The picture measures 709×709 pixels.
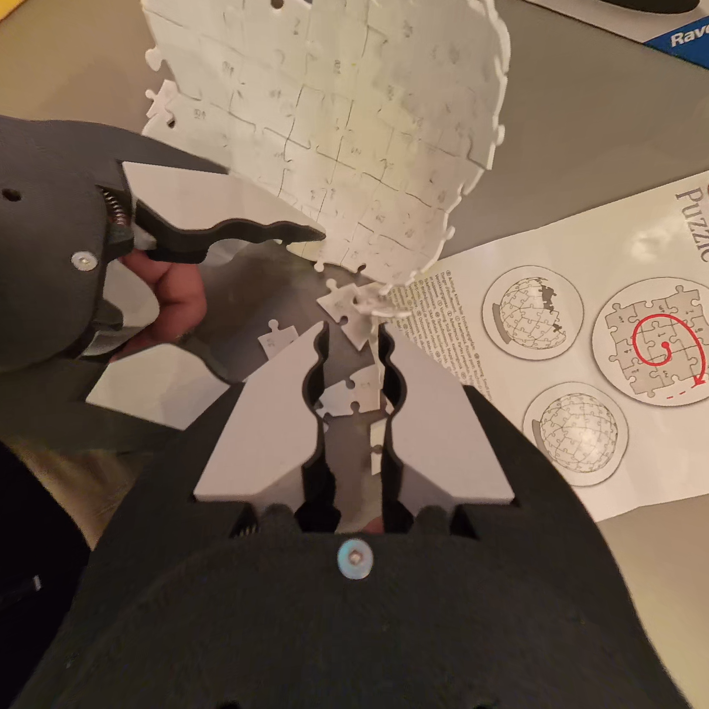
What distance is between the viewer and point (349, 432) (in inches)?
6.72

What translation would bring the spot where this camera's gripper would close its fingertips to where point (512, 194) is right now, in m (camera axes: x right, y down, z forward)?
(0.087, -0.074, 0.012)

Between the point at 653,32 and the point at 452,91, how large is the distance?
0.138 meters

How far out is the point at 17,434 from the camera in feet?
0.266

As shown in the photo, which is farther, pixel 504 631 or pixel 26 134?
pixel 26 134

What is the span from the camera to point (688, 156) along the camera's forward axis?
0.152 meters

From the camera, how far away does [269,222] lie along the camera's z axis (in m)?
0.141

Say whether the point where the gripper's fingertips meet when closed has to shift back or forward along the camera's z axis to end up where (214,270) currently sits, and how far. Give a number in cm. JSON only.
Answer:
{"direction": "forward", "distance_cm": 3.7}

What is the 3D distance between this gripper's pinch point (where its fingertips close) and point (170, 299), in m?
0.099

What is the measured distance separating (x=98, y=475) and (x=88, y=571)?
0.207 metres

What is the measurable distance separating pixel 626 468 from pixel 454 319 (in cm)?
11.1

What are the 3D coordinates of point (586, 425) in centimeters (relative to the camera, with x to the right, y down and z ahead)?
(11.8, 3.6, 15.1)

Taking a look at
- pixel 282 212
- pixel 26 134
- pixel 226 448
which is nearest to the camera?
pixel 226 448

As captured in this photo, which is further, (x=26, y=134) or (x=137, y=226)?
(x=137, y=226)

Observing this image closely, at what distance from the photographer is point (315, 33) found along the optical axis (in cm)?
12.2

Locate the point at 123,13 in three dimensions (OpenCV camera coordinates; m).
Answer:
(-0.166, -0.244, 0.213)

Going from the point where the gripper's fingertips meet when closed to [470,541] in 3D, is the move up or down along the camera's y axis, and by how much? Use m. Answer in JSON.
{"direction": "down", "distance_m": 0.047}

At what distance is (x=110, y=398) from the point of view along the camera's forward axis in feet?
0.309

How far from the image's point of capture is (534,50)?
16.8 centimetres

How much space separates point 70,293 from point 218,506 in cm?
8.1

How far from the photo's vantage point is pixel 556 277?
15.8 centimetres

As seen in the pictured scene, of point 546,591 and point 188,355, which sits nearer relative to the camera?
point 546,591

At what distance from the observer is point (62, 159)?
0.094 metres

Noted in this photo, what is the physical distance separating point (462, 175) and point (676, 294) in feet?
0.416

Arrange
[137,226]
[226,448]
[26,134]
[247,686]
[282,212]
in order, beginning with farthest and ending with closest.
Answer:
[282,212] → [137,226] → [26,134] → [226,448] → [247,686]

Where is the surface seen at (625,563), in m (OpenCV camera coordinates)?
(0.132, 0.102, 0.145)

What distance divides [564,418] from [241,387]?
156 millimetres
